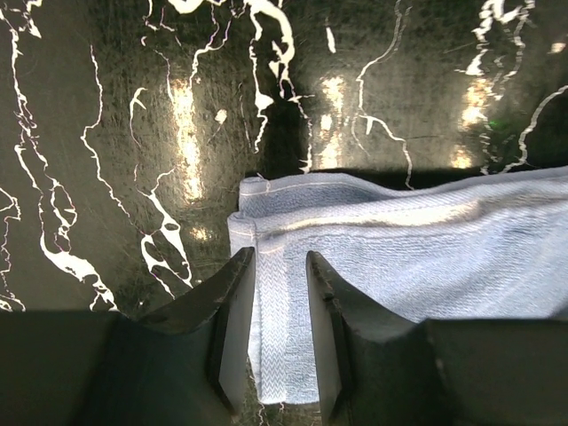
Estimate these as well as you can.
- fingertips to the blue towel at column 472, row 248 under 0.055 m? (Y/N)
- N
